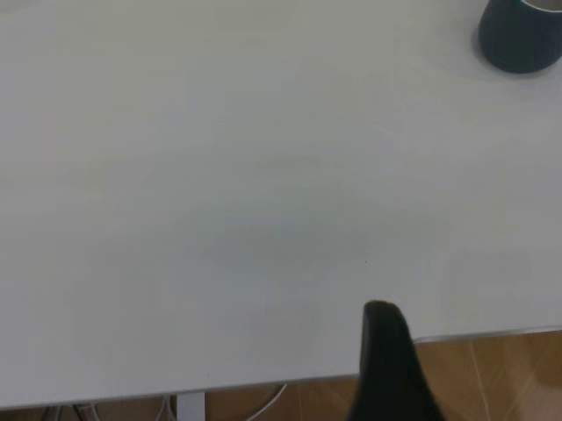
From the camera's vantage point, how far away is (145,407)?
1.262m

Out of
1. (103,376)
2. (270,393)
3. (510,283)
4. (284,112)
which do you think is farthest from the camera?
(270,393)

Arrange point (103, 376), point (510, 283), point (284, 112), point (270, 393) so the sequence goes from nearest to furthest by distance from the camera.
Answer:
point (103, 376) < point (510, 283) < point (284, 112) < point (270, 393)

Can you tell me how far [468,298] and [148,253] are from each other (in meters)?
0.290

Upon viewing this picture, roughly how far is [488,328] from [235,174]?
271 mm

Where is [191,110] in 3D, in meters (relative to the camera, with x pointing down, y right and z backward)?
(-0.111, -0.100, -0.564)

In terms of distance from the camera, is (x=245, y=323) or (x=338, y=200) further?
(x=338, y=200)

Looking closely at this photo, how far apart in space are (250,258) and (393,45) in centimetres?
29.5

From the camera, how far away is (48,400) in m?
0.445

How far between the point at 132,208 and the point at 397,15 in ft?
1.206

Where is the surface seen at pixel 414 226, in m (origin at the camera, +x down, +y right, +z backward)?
(0.009, 0.120, -0.506)

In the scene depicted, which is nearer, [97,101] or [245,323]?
[245,323]

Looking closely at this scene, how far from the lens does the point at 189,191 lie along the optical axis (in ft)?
1.719

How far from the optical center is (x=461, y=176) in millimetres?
529

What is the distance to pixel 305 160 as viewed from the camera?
538 millimetres

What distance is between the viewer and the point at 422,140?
1.795ft

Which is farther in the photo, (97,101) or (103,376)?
(97,101)

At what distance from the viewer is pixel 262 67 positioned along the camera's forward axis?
588mm

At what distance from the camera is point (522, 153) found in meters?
0.540

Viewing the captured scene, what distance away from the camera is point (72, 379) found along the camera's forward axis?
450 mm

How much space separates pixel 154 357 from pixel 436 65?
416mm

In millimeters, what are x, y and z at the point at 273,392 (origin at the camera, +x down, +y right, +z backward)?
(420, -32, -1290)

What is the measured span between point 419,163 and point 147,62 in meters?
0.311
